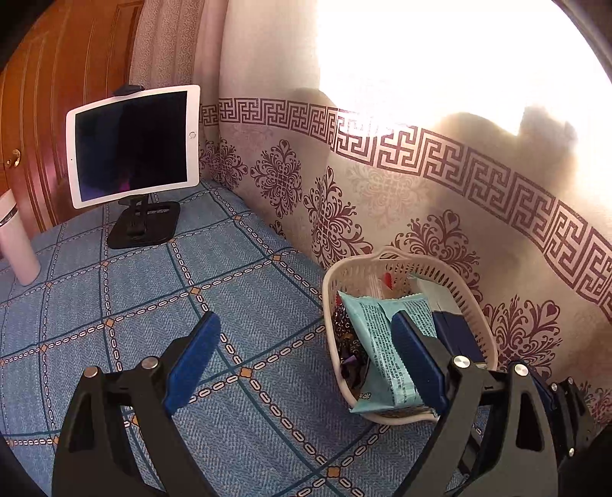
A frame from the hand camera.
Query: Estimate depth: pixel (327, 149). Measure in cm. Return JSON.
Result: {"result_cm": 27.5}
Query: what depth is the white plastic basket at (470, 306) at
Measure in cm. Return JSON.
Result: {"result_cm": 20.1}
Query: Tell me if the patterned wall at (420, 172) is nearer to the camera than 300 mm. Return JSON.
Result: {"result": true}
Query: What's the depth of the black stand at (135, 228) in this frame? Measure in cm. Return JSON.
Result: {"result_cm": 32.5}
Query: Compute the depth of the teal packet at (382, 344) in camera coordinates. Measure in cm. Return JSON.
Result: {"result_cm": 14.1}
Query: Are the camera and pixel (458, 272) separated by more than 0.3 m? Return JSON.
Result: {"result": false}
